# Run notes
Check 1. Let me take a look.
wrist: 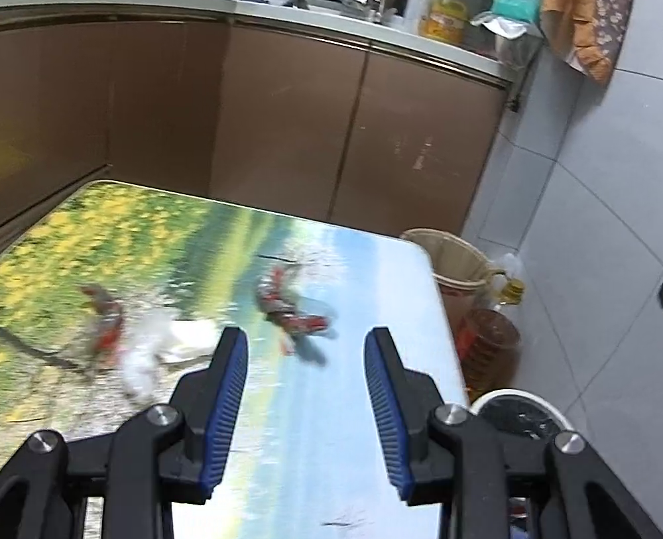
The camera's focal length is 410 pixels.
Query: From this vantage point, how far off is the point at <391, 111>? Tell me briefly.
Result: Somewhere near 116.6cm.
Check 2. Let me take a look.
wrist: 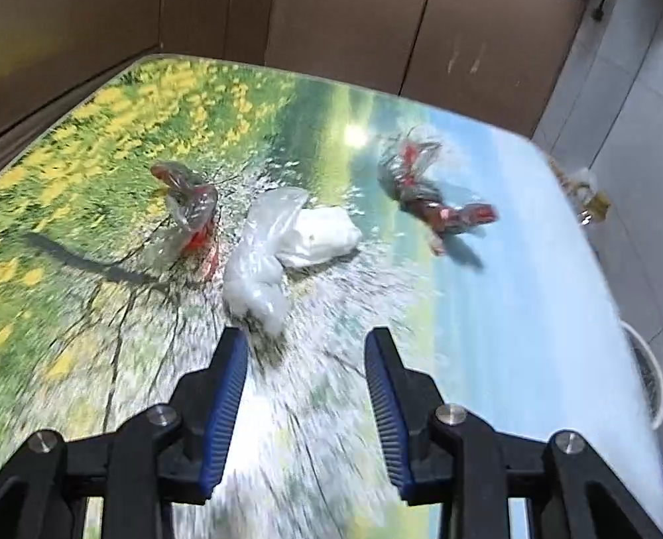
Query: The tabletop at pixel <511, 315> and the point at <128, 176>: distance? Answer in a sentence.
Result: That's roughly 32.2cm.
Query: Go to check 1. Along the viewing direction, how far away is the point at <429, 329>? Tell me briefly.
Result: About 48.9cm.
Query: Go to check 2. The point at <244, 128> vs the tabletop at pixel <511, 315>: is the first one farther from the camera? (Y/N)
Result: Y
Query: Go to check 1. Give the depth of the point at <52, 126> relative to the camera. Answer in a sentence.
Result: The point at <52, 126> sits about 53.1cm away.
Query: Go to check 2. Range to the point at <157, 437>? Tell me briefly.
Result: 7.0cm, roughly.
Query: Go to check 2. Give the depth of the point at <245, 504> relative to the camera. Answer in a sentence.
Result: It's 16.5cm away.
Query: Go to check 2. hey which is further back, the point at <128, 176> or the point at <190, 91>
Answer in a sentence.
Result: The point at <190, 91> is further away.
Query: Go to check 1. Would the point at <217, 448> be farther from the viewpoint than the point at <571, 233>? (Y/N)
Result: N
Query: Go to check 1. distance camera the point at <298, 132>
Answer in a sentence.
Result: I'd say 124.6cm.
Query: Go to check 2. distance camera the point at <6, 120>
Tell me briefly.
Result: 34.3cm.
